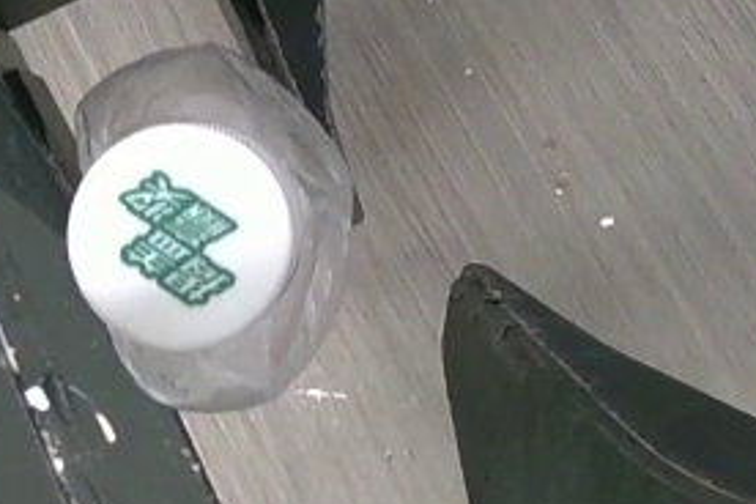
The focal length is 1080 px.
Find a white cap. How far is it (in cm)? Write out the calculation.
Location: (182, 223)
Edges: (179, 124), (179, 349)
Apparent span = 349 − 124 = 225 px
Physical span ≈ 2.8 cm
Depth = focal length × physical span ÷ apparent span = 1080 × 2.8 ÷ 225 = 13.4 cm
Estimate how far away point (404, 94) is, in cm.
44.3
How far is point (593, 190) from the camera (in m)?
0.418
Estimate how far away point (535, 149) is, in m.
0.426
